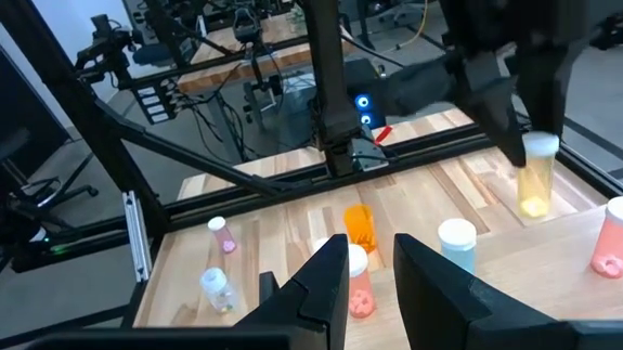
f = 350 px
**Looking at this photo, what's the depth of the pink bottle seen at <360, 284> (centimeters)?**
25.8 cm

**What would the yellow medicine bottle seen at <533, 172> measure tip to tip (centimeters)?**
6.6 cm

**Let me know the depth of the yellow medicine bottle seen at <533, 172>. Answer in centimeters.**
25.1 cm

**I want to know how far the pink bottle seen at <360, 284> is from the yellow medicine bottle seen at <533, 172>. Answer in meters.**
0.148 m

